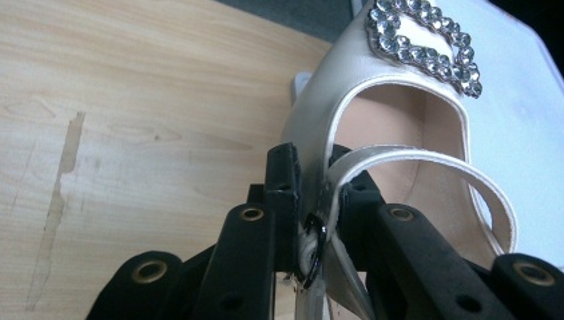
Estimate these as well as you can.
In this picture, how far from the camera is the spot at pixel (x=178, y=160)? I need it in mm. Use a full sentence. Relative to the camera, the spot at pixel (x=178, y=160) sits at a depth of 266 millimeters.
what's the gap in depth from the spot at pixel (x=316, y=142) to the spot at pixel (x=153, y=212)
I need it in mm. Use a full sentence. Along the viewing axis, the spot at pixel (x=153, y=212) lies beyond the spot at pixel (x=316, y=142) by 128 millimeters.
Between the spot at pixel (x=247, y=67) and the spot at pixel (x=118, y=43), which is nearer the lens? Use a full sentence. Looking at the spot at pixel (x=118, y=43) and the spot at pixel (x=247, y=67), what sits nearer the lens is the spot at pixel (x=118, y=43).
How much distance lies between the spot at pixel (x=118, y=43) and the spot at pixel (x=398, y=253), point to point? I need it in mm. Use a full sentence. Measured point to point, the spot at pixel (x=118, y=43) and the spot at pixel (x=398, y=253) are 319 millimeters apart.
